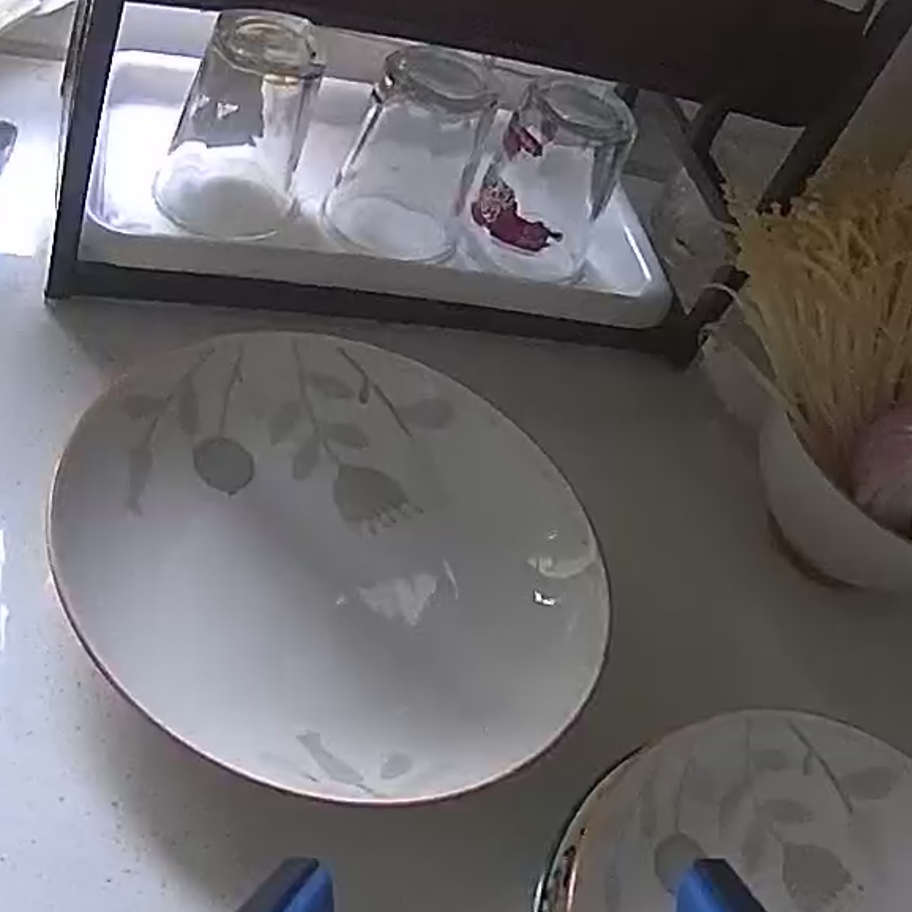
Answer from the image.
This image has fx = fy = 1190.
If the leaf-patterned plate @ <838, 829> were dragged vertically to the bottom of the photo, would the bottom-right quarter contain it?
Yes.
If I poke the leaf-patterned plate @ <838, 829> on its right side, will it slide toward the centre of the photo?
Yes.
